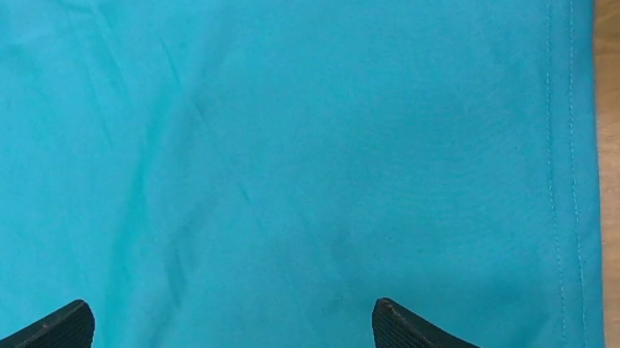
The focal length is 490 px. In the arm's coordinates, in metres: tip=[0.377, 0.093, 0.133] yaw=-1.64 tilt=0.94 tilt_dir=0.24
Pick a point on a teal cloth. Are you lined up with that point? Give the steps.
Teal cloth: at (227, 146)
Spot straight below the gripper: (324, 284)
Offset right in the image ≈ -0.054 m
Offset up in the image ≈ 0.078 m
Image right, in the arm's axes = (cos(yaw), sin(yaw)) = (cos(-1.64), sin(-1.64)) = (-0.069, -0.998)
Image up, in the arm's axes = (-sin(yaw), cos(yaw)) = (0.998, -0.069)
Move = offset right × image right + offset up × image up = -0.054 × (-0.069, -0.998) + 0.078 × (0.998, -0.069) = (0.082, 0.049) m
Goal = tip + move = (0.377, 0.093) + (0.082, 0.049) = (0.459, 0.142) m
Length of the move = √(0.082² + 0.049²) = 0.096 m
Lined up (within 0.02 m)? 0.096 ≥ 0.02, so no
